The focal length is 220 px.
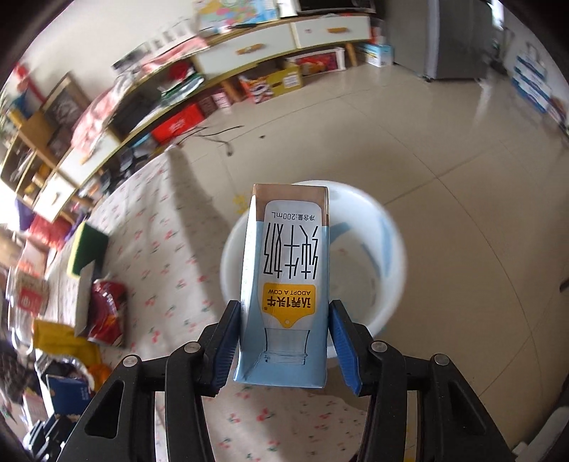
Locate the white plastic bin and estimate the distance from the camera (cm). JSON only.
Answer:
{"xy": [384, 263], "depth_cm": 22.6}

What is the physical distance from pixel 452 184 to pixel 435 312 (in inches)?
16.28

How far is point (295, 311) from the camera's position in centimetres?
11.0

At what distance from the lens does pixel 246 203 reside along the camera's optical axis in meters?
0.658

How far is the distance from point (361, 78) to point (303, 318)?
1295 mm

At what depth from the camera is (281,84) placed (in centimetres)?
85.3

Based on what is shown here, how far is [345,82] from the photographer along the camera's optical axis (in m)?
0.867

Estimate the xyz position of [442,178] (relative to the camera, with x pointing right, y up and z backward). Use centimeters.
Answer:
(50.3, 23.2, -54.5)

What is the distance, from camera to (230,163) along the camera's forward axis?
756mm

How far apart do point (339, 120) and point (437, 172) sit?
0.422 meters

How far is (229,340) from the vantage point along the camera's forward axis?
9.0cm

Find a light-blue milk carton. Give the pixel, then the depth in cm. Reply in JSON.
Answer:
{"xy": [288, 284], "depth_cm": 11.5}

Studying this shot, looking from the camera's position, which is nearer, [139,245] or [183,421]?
[183,421]

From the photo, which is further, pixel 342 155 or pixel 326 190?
pixel 342 155

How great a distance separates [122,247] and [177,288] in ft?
0.482

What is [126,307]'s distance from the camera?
22.3 centimetres

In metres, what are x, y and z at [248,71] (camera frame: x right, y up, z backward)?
(-0.190, 0.911, -0.830)

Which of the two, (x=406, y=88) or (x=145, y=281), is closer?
(x=145, y=281)

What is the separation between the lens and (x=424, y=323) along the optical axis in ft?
1.376
